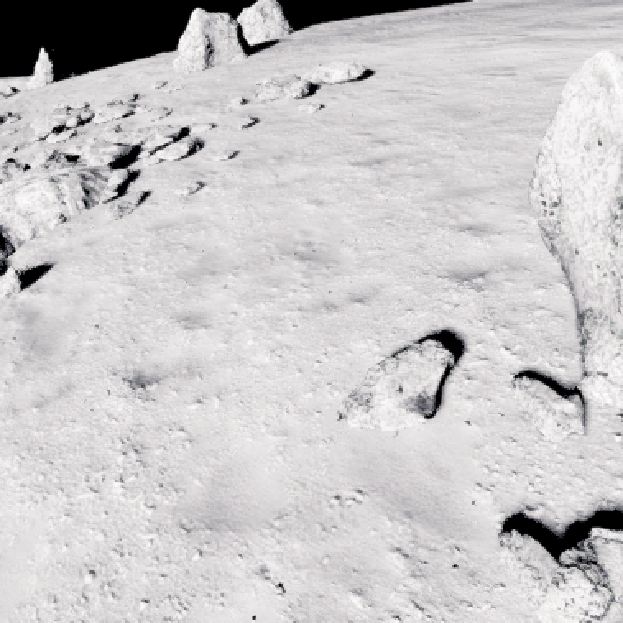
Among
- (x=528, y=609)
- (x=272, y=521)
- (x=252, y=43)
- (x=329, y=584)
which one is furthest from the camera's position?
(x=252, y=43)

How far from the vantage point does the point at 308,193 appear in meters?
9.65

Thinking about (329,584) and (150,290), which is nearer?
(329,584)

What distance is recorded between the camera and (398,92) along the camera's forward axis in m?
13.6

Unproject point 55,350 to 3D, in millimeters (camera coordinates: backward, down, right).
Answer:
(-7281, 541, -3613)

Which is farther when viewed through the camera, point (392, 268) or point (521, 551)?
point (392, 268)

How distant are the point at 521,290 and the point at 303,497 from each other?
11.7 ft

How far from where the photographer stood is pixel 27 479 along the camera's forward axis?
5.56 meters

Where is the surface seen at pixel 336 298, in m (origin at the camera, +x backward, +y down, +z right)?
(-6.91, -0.19, 0.31)

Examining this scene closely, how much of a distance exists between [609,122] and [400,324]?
289cm

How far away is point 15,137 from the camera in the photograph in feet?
61.7

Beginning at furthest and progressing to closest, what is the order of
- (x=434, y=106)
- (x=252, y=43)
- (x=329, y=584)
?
1. (x=252, y=43)
2. (x=434, y=106)
3. (x=329, y=584)

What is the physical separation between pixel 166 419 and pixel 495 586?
3.60m

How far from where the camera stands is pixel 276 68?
19534 millimetres

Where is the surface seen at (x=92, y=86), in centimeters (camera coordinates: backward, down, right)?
(-2576, -1136, -1101)

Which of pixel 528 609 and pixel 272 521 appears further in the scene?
pixel 272 521

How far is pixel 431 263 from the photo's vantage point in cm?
709

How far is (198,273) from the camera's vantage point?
8122 millimetres

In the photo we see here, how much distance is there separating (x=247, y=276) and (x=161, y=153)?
6.65 m

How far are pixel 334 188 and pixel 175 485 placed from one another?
620 centimetres

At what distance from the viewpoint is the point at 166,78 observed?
22817mm

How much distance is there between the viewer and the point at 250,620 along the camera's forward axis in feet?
13.3

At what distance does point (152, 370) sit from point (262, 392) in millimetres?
1590
